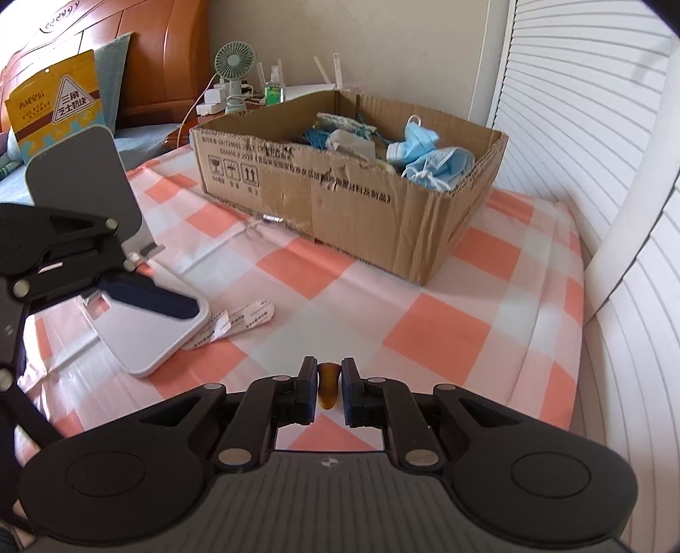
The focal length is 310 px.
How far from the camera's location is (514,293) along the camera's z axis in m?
0.217

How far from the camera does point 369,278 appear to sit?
0.746 feet

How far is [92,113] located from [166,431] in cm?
84.5

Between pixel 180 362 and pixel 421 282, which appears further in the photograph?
pixel 421 282

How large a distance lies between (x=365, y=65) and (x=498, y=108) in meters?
0.407

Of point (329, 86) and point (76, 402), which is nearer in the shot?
point (76, 402)

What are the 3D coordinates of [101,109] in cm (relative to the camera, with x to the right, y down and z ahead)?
(-56.3, -45.1, 53.4)

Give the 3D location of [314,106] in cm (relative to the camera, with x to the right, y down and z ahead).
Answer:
(-1.9, -25.3, 38.2)

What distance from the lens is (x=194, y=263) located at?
23.5 cm

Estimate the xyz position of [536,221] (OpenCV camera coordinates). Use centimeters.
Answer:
(23.4, -7.8, 29.5)

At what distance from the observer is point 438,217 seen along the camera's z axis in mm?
175

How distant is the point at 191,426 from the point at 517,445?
7.5cm

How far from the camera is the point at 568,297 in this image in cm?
21.3

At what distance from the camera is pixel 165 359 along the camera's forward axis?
0.562ft

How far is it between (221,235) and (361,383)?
0.202 meters

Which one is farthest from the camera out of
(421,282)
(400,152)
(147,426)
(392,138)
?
(392,138)

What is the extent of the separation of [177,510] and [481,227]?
31.1cm

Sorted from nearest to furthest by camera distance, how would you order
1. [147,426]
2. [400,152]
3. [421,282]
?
[147,426] < [421,282] < [400,152]

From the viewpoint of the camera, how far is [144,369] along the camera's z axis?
0.162 metres

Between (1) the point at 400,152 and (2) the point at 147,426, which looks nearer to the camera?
(2) the point at 147,426

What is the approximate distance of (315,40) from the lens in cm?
73.3

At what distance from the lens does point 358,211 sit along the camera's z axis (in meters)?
0.208

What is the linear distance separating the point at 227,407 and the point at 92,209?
153mm
